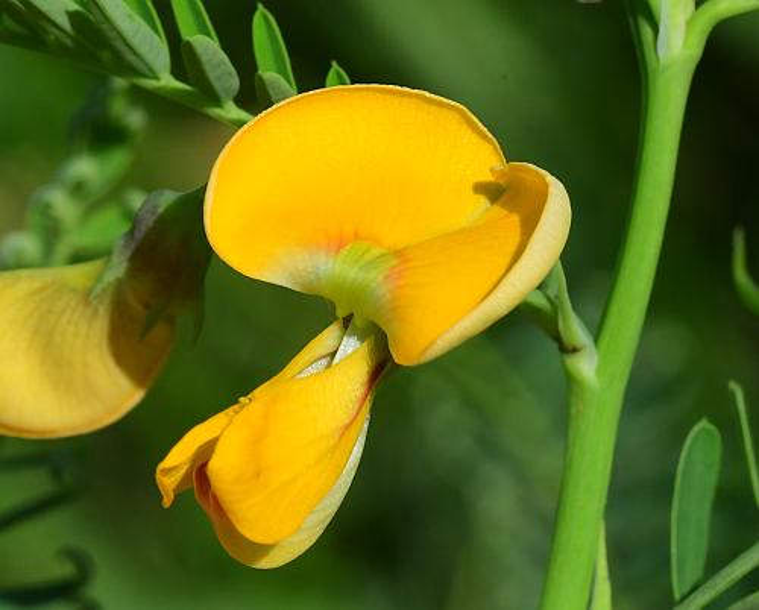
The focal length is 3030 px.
the green leaflet at pixel 694,506 tip-to-tip length: 0.4 inches
breadth of the pea-like flower at pixel 380,272: 0.6 inches
the pea-like flower at pixel 380,272 len: 1.0 inches
